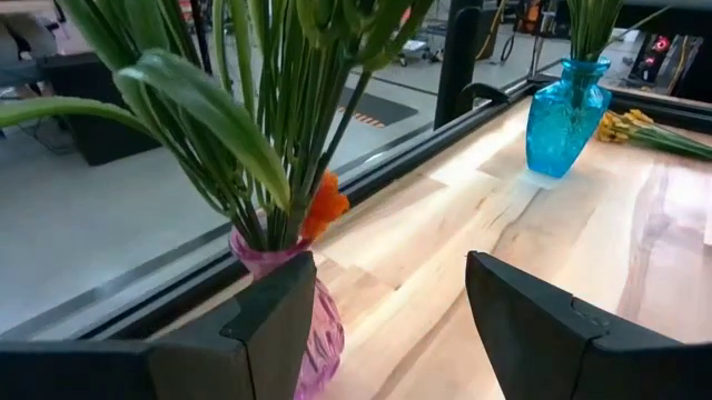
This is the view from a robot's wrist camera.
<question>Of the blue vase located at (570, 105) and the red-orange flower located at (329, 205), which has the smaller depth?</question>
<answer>Closer: the red-orange flower</answer>
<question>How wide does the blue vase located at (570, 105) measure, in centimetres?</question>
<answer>Around 7.5 cm, I'd say.</answer>
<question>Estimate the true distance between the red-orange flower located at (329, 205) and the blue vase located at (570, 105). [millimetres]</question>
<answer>~343 mm</answer>
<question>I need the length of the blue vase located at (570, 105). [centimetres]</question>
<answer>It comes to about 12.6 cm.</answer>
